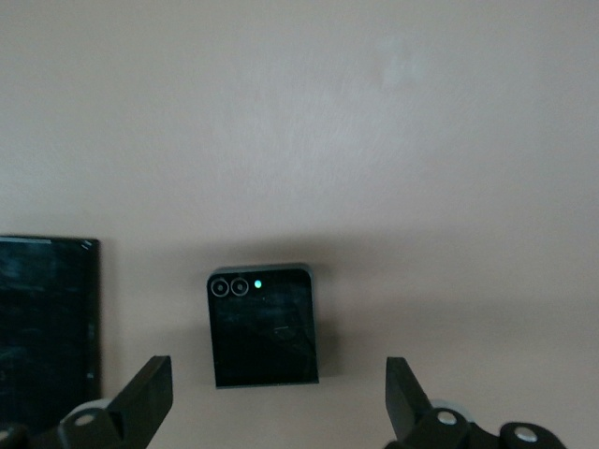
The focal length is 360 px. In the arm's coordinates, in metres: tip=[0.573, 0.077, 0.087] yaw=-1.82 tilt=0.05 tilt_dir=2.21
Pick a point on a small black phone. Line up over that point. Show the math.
Small black phone: at (264, 325)
Spot straight below the gripper: (289, 310)
Error right in the picture ≈ -0.017 m
Error up in the picture ≈ -0.011 m
Picture right, in the arm's axes = (cos(yaw), sin(yaw)) = (cos(-1.82), sin(-1.82)) = (-0.247, -0.969)
Picture up, in the arm's axes = (-sin(yaw), cos(yaw)) = (0.969, -0.247)
Move = error right × picture right + error up × picture up = -0.017 × (-0.247, -0.969) + (-0.011) × (0.969, -0.247) = (-0.006, 0.019) m
Target = tip + move = (0.573, 0.077) + (-0.006, 0.019) = (0.567, 0.096) m
Distance to move = √((-0.006)² + 0.019²) = 0.01992 m
Lined up before moving (within 0.02 m)? 0.01992 < 0.02, so yes
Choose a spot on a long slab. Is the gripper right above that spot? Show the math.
Long slab: at (47, 313)
Spot straight below the gripper: (289, 310)
Error right in the picture ≈ -0.170 m
Error up in the picture ≈ -0.005 m
Picture right, in the arm's axes = (cos(yaw), sin(yaw)) = (cos(-1.82), sin(-1.82)) = (-0.247, -0.969)
Picture up, in the arm's axes = (-sin(yaw), cos(yaw)) = (0.969, -0.247)
Move = error right × picture right + error up × picture up = -0.170 × (-0.247, -0.969) + (-0.005) × (0.969, -0.247) = (0.037, 0.166) m
Target = tip + move = (0.573, 0.077) + (0.037, 0.166) = (0.610, 0.243) m
Distance to move = √(0.037² + 0.166²) = 0.170 m
Lined up (within 0.02 m)? 0.170 ≥ 0.02, so no
